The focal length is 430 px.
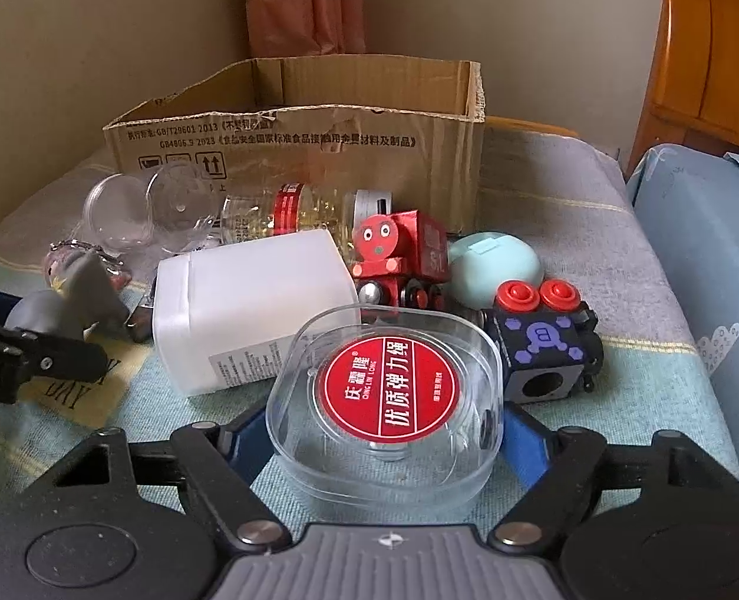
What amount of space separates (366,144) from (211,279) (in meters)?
0.115

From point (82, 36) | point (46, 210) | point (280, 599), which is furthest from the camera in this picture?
point (82, 36)

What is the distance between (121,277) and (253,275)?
0.403 feet

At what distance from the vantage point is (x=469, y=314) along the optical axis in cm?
21.5

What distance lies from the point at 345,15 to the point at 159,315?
84.0 cm

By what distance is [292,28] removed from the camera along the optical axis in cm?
71.5

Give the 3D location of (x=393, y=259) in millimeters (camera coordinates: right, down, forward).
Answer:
(9, -16, 175)

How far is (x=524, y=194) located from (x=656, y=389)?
0.190m

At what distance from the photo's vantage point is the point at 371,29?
3.152 feet

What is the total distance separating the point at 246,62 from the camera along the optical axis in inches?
16.29

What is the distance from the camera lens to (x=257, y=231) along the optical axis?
0.222 m

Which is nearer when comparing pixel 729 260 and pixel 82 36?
pixel 82 36

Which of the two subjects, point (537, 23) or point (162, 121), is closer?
point (162, 121)

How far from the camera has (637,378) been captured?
0.180 meters

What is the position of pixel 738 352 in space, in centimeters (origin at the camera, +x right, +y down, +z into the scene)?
(47.7, 6.8, 41.8)

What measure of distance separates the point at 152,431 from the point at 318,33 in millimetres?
802

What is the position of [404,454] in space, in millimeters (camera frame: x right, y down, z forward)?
(9, 40, 108)

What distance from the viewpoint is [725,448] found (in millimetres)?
144

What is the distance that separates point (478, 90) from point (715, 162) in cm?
81.5

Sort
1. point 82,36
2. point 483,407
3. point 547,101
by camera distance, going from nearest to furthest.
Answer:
point 483,407, point 82,36, point 547,101

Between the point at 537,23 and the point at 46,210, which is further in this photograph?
the point at 537,23

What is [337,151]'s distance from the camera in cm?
23.6

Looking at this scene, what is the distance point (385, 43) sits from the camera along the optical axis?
979 mm
